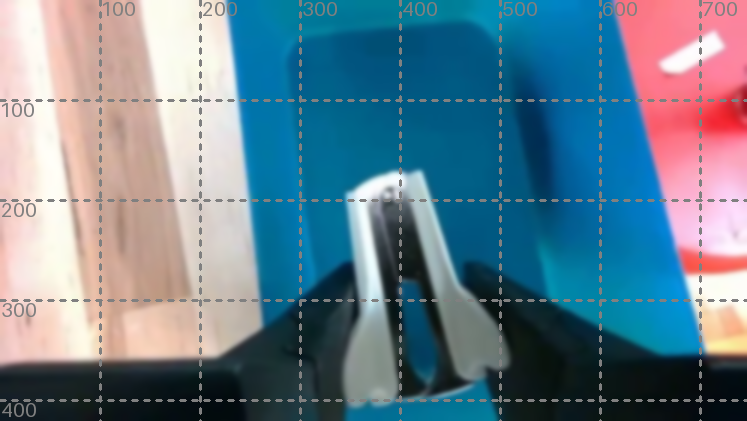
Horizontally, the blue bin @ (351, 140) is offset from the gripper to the left.
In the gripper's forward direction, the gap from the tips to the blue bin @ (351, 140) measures 8.4 centimetres.
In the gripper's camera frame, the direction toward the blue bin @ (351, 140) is up.
